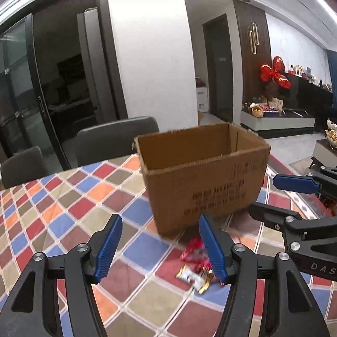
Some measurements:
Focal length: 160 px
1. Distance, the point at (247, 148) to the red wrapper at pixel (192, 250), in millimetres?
From the point at (247, 148) to the red wrapper at pixel (192, 250) it is 238 mm.
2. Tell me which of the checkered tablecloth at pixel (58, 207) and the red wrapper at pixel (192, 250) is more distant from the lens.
Of the two, the checkered tablecloth at pixel (58, 207) and the red wrapper at pixel (192, 250), the farther is the checkered tablecloth.
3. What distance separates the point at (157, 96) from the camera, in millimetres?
The depth of the point at (157, 96) is 1188 mm.
